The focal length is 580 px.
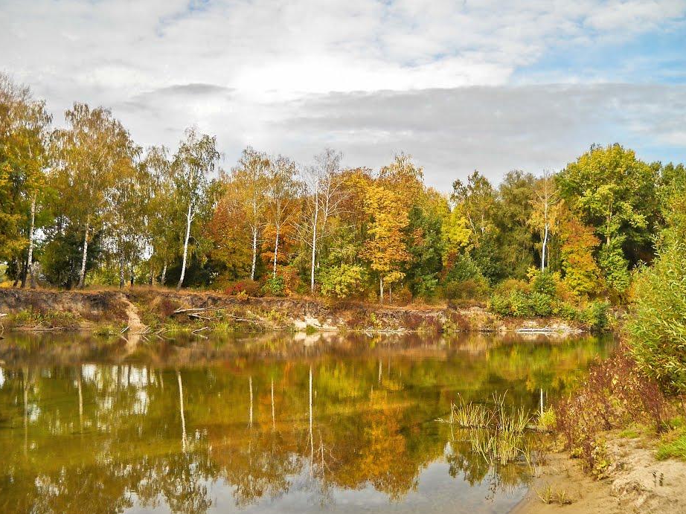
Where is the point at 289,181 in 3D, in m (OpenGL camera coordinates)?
(-5.26, 7.42, -56.67)

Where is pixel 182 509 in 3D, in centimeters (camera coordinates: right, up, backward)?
(-272, -428, -997)

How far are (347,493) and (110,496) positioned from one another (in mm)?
4189

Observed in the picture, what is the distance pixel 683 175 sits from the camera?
1483 cm

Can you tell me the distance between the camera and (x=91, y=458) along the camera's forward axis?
40.9ft

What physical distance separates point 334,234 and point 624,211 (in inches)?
1141

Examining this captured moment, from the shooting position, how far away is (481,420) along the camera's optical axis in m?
15.1

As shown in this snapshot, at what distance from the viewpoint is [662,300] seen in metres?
12.5

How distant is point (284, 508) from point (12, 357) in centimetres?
2289

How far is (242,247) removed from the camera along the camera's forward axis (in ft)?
183

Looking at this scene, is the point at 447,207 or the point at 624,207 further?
the point at 447,207

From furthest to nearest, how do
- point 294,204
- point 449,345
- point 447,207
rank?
point 447,207 > point 294,204 > point 449,345

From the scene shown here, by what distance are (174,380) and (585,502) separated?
57.2 feet

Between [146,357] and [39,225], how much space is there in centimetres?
2249

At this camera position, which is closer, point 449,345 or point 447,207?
point 449,345

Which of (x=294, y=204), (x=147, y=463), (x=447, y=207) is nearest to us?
(x=147, y=463)

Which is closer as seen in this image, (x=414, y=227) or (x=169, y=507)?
(x=169, y=507)

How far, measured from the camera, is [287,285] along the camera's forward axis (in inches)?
2052

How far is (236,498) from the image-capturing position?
1054 centimetres

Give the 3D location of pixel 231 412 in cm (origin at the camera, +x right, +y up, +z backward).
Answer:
(-335, -469, -1763)

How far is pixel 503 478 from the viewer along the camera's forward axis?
37.0ft

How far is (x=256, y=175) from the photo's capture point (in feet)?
189

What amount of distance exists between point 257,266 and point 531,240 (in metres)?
30.0
